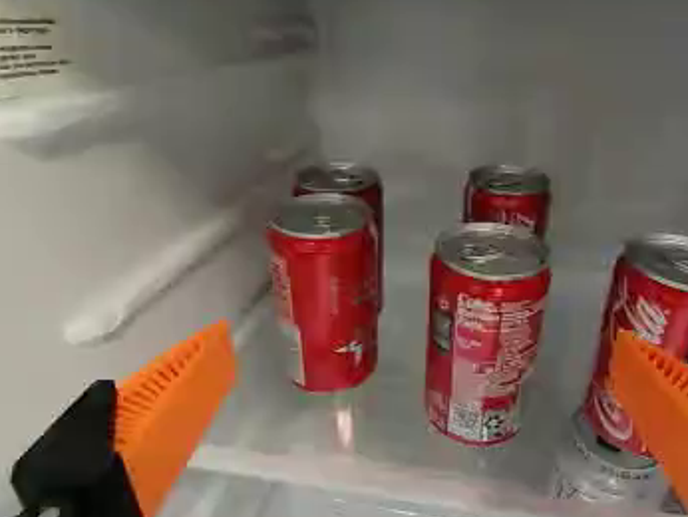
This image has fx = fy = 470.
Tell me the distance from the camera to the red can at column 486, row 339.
20.7 cm.
